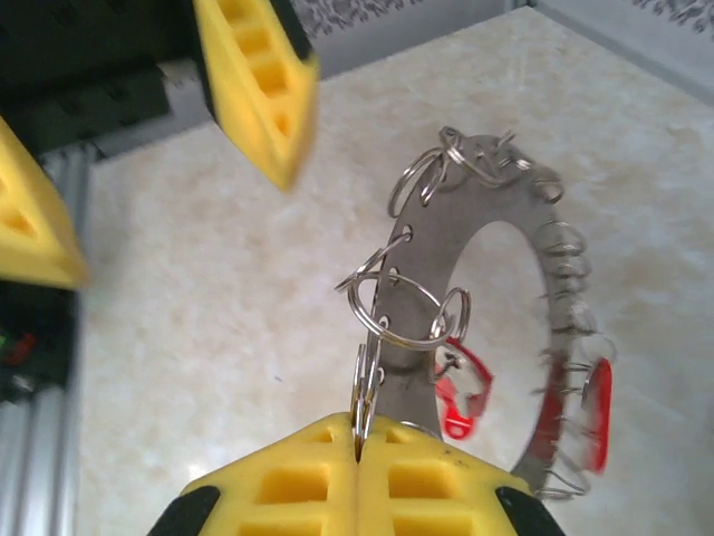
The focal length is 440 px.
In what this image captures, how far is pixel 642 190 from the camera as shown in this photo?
420 millimetres

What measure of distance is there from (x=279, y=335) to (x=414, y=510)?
1.137ft

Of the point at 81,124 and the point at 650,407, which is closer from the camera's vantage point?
the point at 81,124

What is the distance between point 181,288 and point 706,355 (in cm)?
45.9

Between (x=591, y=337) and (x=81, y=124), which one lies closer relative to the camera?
(x=81, y=124)

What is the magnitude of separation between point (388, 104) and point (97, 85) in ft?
1.580

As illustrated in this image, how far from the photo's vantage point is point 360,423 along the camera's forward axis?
0.275ft

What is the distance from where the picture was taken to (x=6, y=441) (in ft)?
1.241

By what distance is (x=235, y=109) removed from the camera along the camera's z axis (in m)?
0.141

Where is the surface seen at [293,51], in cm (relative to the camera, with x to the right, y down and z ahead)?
(-1.9, -6.6, 13.0)

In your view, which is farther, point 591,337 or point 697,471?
point 591,337

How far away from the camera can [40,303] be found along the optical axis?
42.7 cm

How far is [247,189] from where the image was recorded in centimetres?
53.0

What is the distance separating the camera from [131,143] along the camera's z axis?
0.671 m

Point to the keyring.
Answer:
(446,229)

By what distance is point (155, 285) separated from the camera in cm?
46.1

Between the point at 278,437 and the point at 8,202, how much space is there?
0.279m

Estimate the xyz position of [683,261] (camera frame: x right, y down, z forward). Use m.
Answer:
(0.275, -0.009, 0.366)
